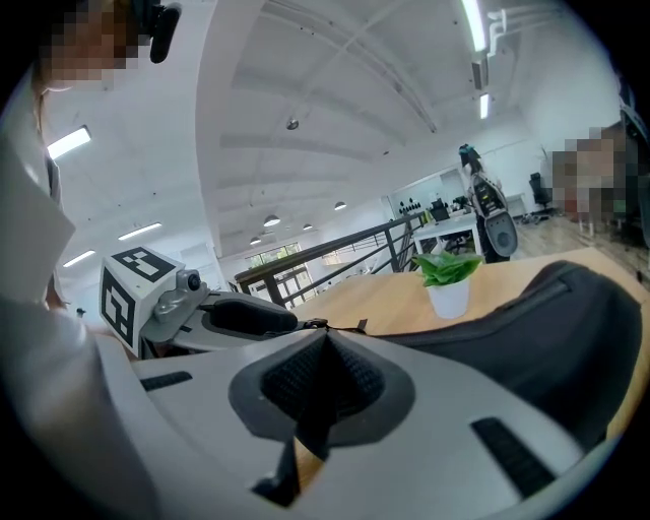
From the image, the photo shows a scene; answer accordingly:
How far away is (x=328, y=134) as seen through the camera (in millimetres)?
3384

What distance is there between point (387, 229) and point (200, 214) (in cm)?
508.9

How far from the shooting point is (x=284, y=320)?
0.166 meters

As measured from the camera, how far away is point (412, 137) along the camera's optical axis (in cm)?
414.6

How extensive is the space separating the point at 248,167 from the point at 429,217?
4499 millimetres

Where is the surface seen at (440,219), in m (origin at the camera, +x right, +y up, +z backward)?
(2.276, 0.707, -2.623)

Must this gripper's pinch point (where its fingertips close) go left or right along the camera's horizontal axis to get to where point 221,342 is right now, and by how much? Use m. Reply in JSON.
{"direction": "left", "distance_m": 0.077}

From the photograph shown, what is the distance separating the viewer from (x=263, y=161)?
357.0 cm

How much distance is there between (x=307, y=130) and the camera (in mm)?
3032

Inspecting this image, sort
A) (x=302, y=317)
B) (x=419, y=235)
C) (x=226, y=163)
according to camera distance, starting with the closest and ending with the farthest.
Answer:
(x=302, y=317)
(x=419, y=235)
(x=226, y=163)

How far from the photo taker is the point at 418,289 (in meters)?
0.480

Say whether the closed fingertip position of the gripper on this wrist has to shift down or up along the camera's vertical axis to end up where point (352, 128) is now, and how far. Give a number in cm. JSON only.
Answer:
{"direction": "up", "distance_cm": 339.1}

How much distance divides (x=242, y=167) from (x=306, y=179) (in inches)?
97.25

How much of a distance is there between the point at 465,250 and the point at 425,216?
3.499 ft

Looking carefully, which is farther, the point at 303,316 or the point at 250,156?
the point at 250,156

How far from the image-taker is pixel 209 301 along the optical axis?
14.5cm

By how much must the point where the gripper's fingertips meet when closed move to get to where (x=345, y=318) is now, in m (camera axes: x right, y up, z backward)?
(0.072, -0.159, -0.384)

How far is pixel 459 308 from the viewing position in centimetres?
26.9

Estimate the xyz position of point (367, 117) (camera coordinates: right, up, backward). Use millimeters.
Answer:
(1004, 3402, -2964)

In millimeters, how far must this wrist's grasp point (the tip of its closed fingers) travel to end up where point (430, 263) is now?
321

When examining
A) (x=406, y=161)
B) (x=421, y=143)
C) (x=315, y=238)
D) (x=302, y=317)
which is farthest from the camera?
(x=315, y=238)

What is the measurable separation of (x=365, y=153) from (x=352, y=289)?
5.675m

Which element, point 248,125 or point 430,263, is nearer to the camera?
point 430,263

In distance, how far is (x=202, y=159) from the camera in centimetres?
105.5

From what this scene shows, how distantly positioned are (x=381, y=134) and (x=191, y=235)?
6511mm

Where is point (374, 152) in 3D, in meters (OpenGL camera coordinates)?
(1.726, 3.698, -4.818)

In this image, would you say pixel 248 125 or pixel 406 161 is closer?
pixel 248 125
